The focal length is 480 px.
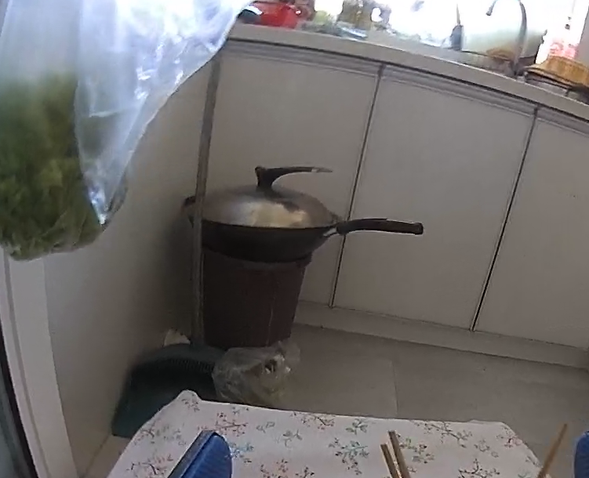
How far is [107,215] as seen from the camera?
24.5 centimetres

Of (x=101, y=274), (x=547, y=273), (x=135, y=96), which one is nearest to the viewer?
(x=135, y=96)

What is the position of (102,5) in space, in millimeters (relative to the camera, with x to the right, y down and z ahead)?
(-109, -126, 224)

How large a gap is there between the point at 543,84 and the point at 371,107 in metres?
0.579

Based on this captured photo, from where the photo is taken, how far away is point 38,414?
1.306 ft

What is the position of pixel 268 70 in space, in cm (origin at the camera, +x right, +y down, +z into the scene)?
(-7.7, -41.1, 114.0)

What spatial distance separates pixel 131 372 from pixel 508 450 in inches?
29.33

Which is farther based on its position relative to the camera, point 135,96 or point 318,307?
point 318,307

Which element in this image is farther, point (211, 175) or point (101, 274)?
point (211, 175)

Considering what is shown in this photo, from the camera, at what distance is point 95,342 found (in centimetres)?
77.1

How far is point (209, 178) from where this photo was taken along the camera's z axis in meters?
1.227

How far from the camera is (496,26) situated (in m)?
1.372

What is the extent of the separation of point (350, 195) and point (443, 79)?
36.9 centimetres

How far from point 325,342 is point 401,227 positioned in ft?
1.705

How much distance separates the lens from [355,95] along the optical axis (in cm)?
113.4

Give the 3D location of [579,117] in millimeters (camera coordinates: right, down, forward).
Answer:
(704, -338, 1061)

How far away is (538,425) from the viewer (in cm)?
101.1

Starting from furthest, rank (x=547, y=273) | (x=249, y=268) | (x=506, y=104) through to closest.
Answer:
(x=547, y=273) > (x=506, y=104) > (x=249, y=268)

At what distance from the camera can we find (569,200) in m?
1.125

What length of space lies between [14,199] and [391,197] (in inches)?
41.19

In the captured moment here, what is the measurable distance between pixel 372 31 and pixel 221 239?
107.1 cm

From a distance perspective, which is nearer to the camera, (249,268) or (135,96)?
(135,96)

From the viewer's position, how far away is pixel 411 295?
127.0 centimetres
